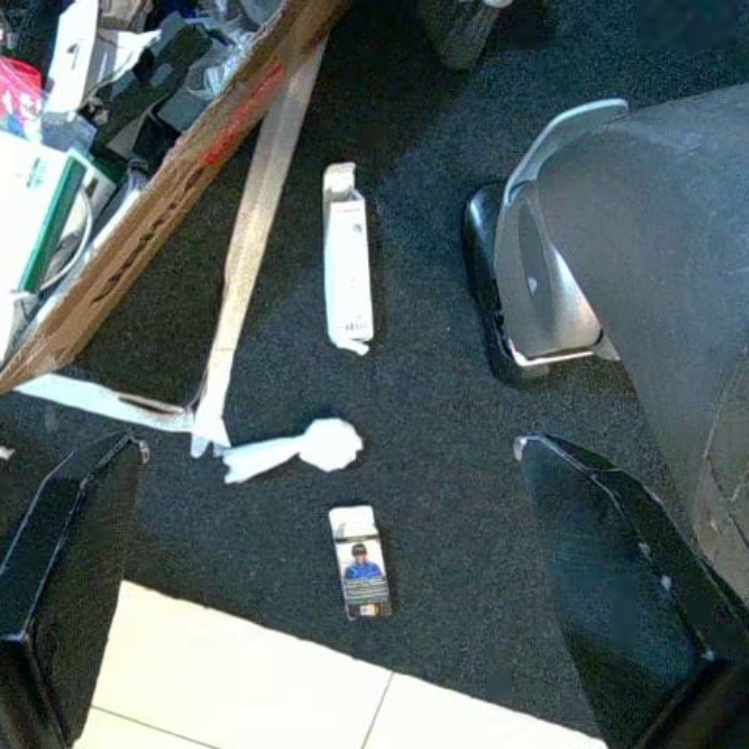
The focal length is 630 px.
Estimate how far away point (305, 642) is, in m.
0.692
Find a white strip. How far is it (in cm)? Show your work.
Location: (262, 219)
Endpoints: (203, 450), (294, 76)
Span in pixels = √((294 − 203)² + (450 − 76)²) = 385 px
Actual span ≈ 37.7 cm
Depth = focal length × actual span ÷ span in pixels = 630 × 37.7 ÷ 385 = 61.7 cm
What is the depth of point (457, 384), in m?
0.621
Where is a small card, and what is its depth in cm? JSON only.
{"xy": [362, 562], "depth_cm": 64.3}
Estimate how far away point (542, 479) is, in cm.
9.9
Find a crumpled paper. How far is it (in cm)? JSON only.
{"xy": [294, 453], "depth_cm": 62.9}
